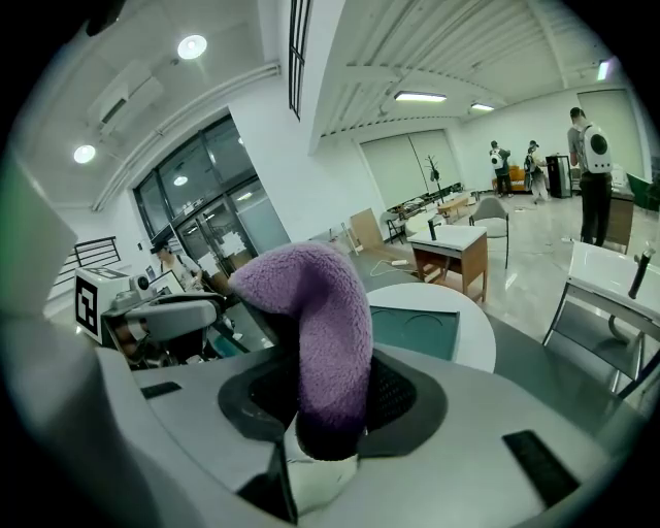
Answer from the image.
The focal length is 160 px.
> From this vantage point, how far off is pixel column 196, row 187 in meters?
2.80 m
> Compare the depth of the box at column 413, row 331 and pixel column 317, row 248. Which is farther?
the box at column 413, row 331
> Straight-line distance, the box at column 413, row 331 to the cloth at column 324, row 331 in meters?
0.29 m
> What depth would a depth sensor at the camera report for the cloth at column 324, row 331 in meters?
0.07 m
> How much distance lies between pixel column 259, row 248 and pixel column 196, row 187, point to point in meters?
2.25 m
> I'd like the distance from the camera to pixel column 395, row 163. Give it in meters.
3.62 m
